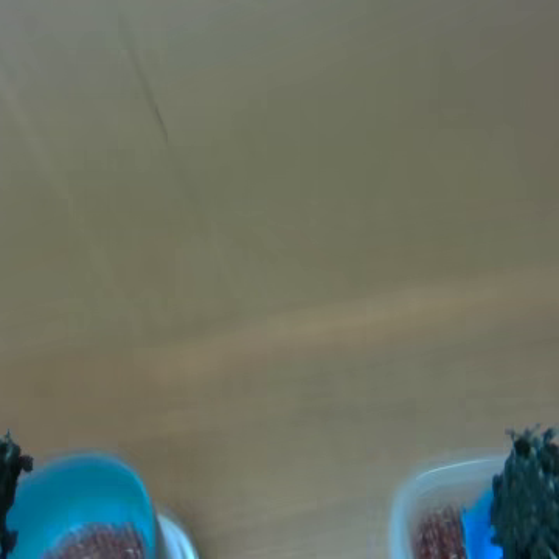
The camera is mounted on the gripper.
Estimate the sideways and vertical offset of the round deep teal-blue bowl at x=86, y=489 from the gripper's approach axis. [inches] It's 5.7 in to the left and 10.0 in down in the gripper's frame.
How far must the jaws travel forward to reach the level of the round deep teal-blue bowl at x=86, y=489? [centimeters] 22.4 cm forward.
